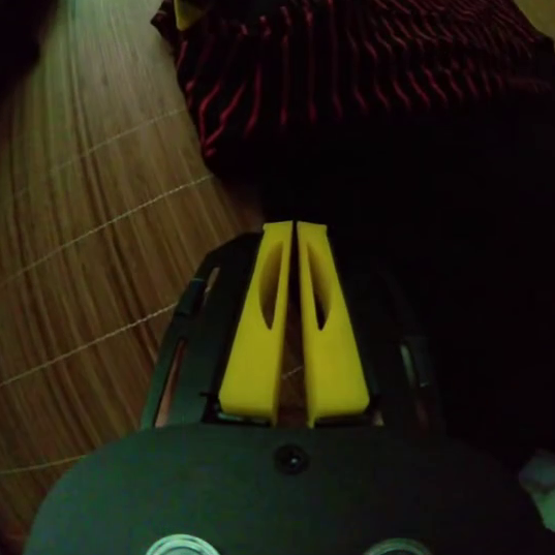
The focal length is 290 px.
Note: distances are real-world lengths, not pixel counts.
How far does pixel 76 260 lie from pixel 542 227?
1.298 feet

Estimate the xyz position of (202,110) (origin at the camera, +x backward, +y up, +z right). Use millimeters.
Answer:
(-179, 116, -55)

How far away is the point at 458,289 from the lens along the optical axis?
0.621 ft

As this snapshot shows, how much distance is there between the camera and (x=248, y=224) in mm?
192

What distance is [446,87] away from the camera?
0.202 meters

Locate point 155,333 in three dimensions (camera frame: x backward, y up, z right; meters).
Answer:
(-0.181, -0.038, -0.079)

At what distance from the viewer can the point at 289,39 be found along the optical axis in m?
0.185

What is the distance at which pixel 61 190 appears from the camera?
0.184 metres

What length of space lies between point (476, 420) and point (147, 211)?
0.291m

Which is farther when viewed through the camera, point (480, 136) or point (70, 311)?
point (480, 136)

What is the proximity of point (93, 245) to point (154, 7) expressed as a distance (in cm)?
25.5

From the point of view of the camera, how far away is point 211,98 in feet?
0.592

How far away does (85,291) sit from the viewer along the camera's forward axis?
180mm

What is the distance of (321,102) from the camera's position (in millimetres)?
188

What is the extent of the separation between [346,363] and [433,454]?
1.26 inches

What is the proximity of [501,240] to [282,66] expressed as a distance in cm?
22.9

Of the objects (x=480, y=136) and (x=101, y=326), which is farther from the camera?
(x=480, y=136)

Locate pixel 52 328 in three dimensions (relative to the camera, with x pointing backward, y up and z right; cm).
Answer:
(-17.5, -4.2, -16.3)

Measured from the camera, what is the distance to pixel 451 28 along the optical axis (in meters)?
0.212

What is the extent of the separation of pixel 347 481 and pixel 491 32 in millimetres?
468
